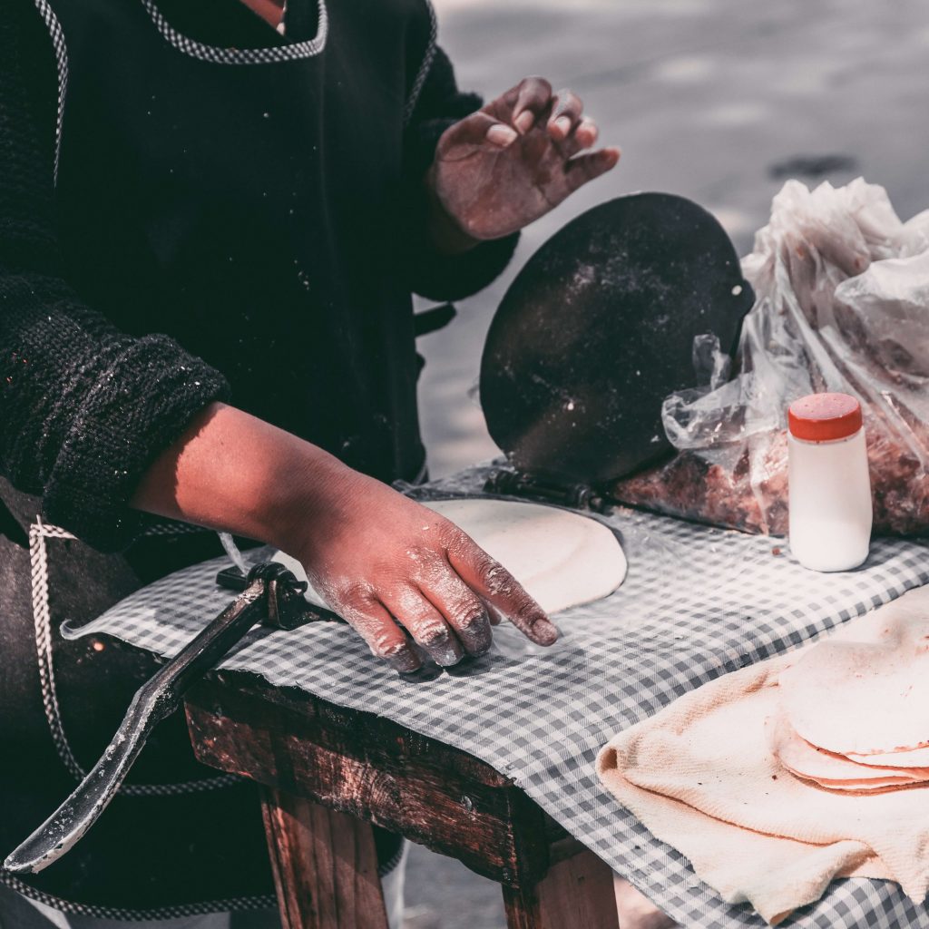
Query: Give me the width of the salt shaker, please.
Result: About 48 mm
Query: Is the knit sleeve cuff at (124, 435) or the tortilla press at (533, 411) the nearer one?
Result: The knit sleeve cuff
Query: How long is the red shaker cap from one end to the other?
Result: About 43 mm
Query: Do you think the salt shaker or the tortilla press at (533, 411) is bigger in real life?
Result: The tortilla press
Query: From the image, estimate how long the knit sleeve cuff at (124, 435) really is.
Result: About 120 mm
Query: How do the wooden plank at (371, 775) and the tortilla dough disc at (532, 548) compare, which is closer to the camera?
Result: The wooden plank
Query: Guess the length of the tortilla dough disc at (532, 548).
Result: About 219 mm
